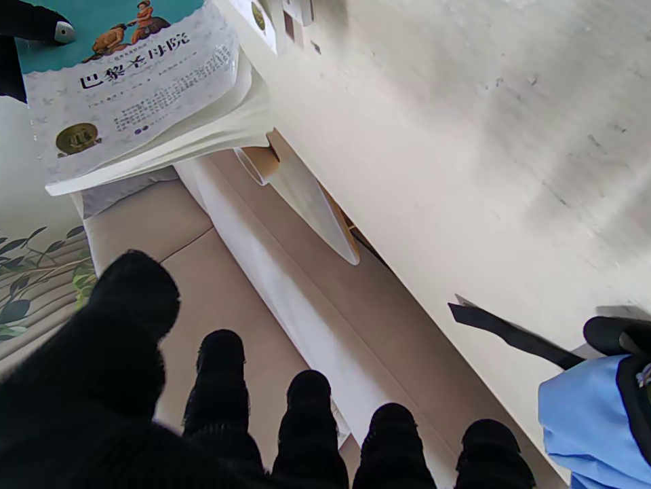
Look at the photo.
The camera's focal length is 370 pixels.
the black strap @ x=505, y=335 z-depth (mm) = 319
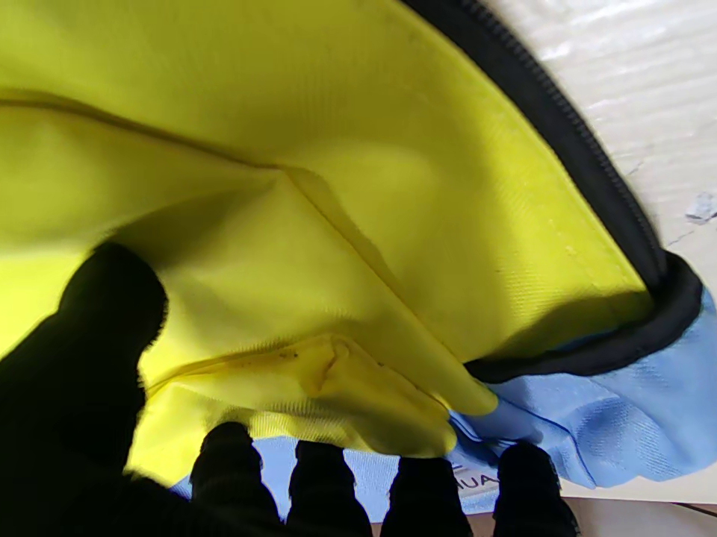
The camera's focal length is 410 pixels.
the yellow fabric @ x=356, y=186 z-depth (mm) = 95
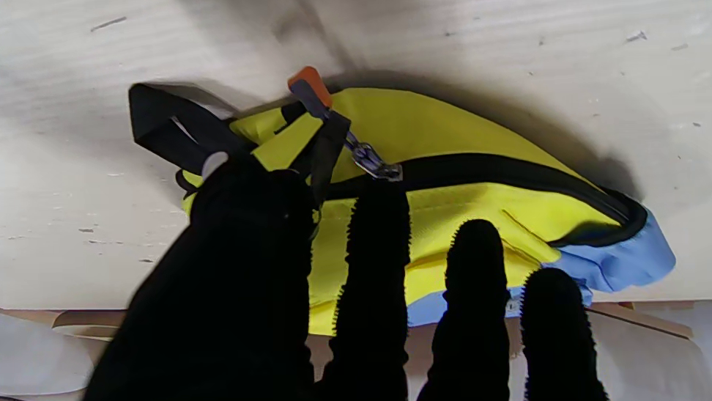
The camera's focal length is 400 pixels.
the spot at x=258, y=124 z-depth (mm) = 232
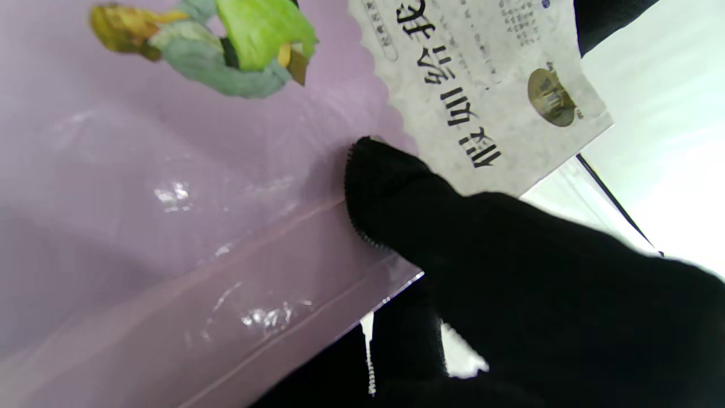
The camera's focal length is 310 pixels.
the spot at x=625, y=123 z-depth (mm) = 991
